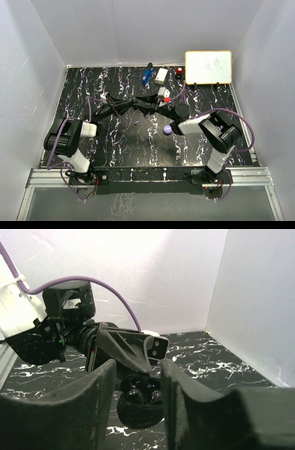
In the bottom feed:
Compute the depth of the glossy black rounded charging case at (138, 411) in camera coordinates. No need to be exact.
The camera is separated from the glossy black rounded charging case at (138, 411) by 16 cm.

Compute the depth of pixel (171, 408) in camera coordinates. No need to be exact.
The camera is separated from pixel (171, 408) by 11 cm.

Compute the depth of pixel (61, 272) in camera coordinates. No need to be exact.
The camera is separated from pixel (61, 272) by 57 cm.

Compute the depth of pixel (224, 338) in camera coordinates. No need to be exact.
The camera is separated from pixel (224, 338) by 74 cm.

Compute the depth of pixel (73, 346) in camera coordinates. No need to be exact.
The camera is separated from pixel (73, 346) by 30 cm.

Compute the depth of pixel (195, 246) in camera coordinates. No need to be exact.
The camera is separated from pixel (195, 246) by 66 cm.

